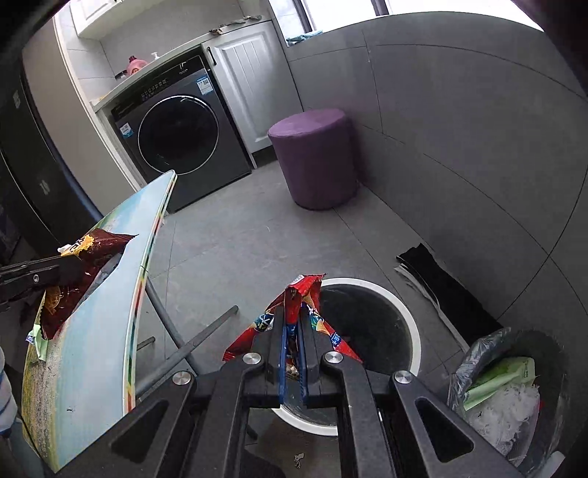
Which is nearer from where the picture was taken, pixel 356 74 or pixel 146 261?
pixel 146 261

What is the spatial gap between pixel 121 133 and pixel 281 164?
0.995 m

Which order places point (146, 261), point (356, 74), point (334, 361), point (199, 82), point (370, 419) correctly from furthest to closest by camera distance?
point (199, 82)
point (356, 74)
point (146, 261)
point (334, 361)
point (370, 419)

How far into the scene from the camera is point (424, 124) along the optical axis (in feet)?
1.370

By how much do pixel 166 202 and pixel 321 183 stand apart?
0.615 metres

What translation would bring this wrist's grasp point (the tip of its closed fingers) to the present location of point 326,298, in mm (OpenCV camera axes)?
(63, 37, 262)

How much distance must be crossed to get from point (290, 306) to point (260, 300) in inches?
24.91

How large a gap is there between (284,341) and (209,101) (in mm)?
1302

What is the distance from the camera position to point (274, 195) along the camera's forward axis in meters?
1.105

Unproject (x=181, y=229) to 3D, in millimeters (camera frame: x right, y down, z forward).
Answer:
(-622, -153, 1182)

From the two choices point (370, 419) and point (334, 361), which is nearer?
point (370, 419)

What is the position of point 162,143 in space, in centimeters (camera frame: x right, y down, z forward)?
(-72.5, -63.9, 101.5)

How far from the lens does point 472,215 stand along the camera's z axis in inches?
15.94

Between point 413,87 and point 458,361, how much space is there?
0.685 m

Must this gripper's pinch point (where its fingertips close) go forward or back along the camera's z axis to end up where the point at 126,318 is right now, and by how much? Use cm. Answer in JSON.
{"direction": "forward", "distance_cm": 5.1}

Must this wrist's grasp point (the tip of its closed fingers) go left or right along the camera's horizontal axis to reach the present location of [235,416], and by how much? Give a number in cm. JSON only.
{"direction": "left", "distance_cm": 1.7}

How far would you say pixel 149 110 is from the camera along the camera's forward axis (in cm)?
85.5

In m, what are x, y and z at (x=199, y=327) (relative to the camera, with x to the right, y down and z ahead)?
(-0.317, 0.251, 0.720)

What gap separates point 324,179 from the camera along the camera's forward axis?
0.813 meters

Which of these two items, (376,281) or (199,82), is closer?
(376,281)

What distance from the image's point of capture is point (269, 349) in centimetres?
8.6

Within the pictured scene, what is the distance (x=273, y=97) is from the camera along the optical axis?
1.077 meters

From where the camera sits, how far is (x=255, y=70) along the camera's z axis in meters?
0.931

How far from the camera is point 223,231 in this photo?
1.035m

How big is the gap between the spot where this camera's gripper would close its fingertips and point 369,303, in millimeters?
276

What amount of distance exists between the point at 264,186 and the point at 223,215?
0.895 ft

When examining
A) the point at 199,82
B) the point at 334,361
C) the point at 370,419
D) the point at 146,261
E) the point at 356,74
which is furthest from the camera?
the point at 199,82
